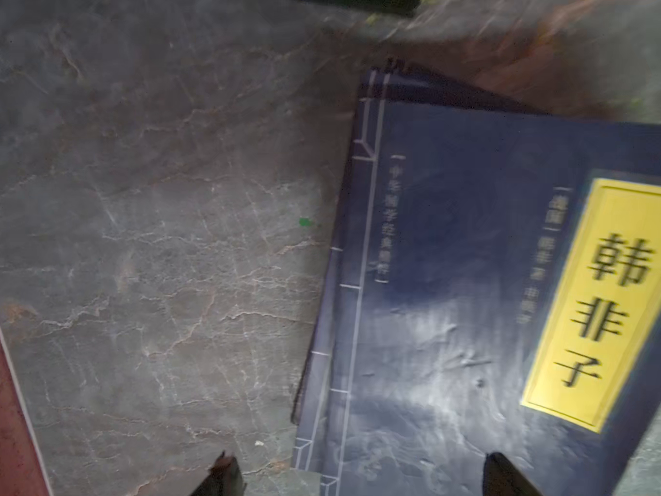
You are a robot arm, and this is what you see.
<question>how much distance between gripper fingers and the dark blue book at (546, 242)
Measure in centimetres. Roughly is fine.</question>
<answer>roughly 10 cm</answer>
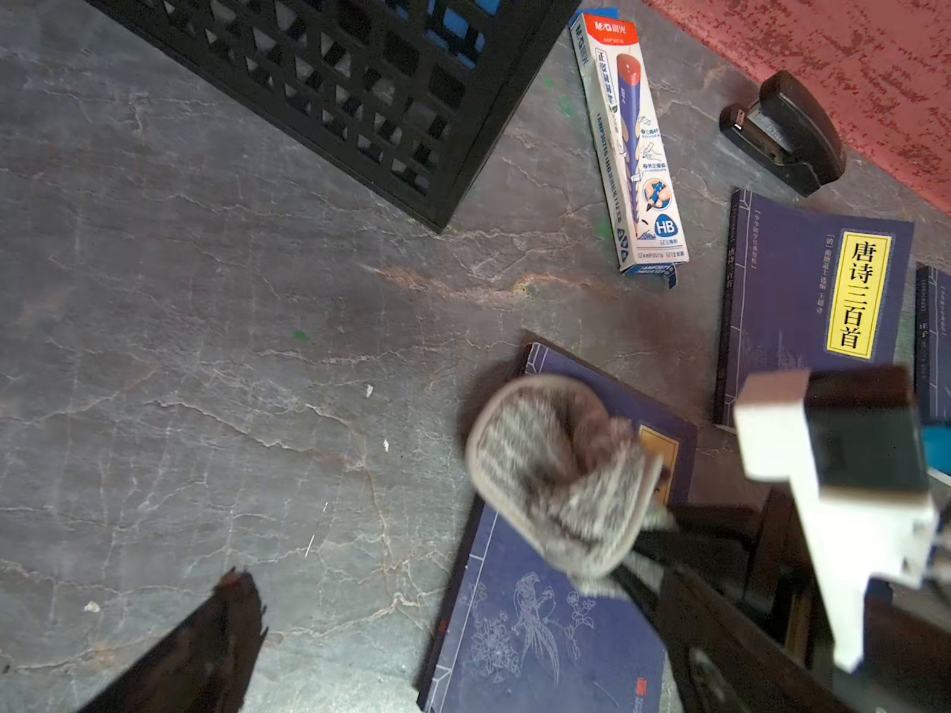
<question>how much distance between gripper fingers and the grey fluffy cloth at (559, 464)
Measure in centimetres. Roughly is fine.</question>
<answer>roughly 13 cm</answer>
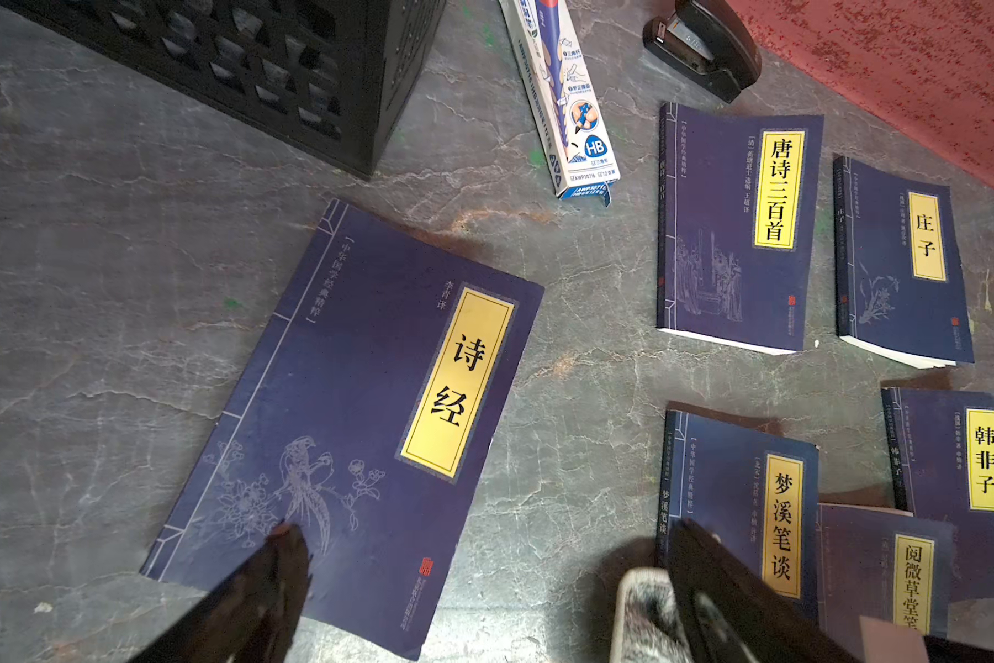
<question>how much distance between gripper fingers and the dark blue book at (347, 447)
Measure in centimetres. Roughly is fine.</question>
<answer>roughly 12 cm</answer>
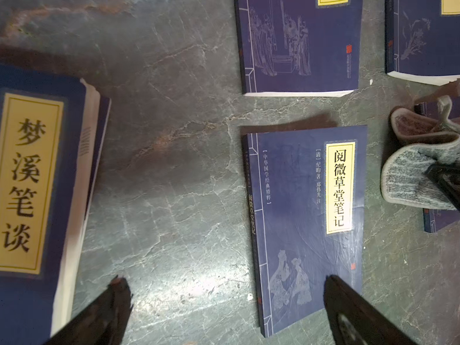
<question>how much distance between gripper fingers and the book at (304, 167)
Measure in centimetres. Roughly is fine.</question>
<answer>roughly 15 cm</answer>
